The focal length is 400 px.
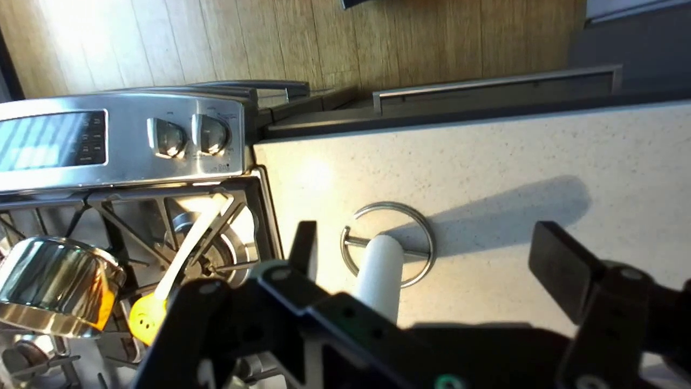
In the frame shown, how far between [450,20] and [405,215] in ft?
3.195

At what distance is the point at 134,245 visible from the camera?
64.8cm

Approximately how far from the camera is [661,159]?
47.0 cm

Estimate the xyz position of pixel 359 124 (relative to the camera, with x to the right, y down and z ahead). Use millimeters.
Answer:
(15, -101, 561)

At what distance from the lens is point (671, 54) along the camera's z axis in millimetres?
712

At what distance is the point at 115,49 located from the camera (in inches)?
61.73

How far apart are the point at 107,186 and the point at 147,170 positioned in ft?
0.272

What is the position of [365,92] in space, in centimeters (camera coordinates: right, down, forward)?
(6.0, -37.1, 141.9)

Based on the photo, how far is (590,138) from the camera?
1.571 ft

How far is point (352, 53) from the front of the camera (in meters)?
1.382

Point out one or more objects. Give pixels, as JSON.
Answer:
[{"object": "wire stand", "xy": [429, 243]}]

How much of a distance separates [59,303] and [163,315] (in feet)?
0.465

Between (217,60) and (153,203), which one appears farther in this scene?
(217,60)

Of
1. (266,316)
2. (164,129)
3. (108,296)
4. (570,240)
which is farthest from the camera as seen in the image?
(108,296)

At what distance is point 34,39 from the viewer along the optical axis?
1.632m

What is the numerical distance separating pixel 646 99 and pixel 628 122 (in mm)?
36

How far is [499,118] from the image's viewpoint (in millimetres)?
499

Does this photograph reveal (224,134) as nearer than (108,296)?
Yes
